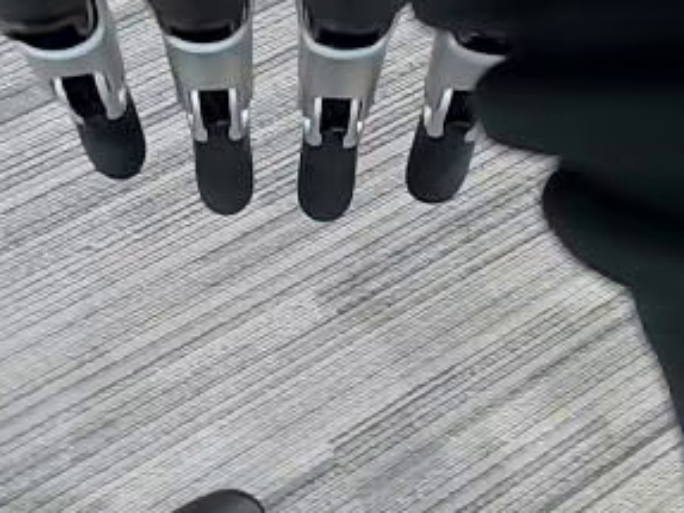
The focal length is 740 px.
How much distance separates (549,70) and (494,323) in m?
0.64

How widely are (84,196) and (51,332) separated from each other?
0.396 ft

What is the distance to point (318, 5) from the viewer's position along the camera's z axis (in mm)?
118

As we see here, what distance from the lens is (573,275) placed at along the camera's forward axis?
0.71 meters

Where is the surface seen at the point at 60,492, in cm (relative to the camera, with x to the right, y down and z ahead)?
(-22.3, 18.8, 56.7)

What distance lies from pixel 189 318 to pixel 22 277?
141 millimetres

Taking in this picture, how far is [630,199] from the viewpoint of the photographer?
0.206 feet

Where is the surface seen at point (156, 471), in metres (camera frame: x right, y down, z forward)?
(-0.152, 0.175, 0.588)

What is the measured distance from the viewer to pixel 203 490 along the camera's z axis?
23.30 inches

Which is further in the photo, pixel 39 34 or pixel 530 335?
pixel 530 335

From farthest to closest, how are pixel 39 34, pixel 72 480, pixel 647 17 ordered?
pixel 72 480 → pixel 39 34 → pixel 647 17

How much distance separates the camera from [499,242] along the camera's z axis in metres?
0.71

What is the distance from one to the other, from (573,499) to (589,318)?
0.17 meters

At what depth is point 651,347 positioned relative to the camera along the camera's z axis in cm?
7.3

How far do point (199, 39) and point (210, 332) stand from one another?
51.3 cm

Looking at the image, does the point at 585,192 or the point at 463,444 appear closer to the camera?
the point at 585,192

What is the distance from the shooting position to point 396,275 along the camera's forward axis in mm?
675

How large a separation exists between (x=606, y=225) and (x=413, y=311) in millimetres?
607

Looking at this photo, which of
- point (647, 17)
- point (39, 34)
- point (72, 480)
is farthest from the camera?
point (72, 480)

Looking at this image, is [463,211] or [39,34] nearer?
[39,34]

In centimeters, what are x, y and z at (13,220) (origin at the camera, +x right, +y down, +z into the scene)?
(-27.7, -2.9, 61.5)

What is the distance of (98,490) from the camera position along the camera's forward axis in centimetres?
57.4

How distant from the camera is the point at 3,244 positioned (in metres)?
0.61
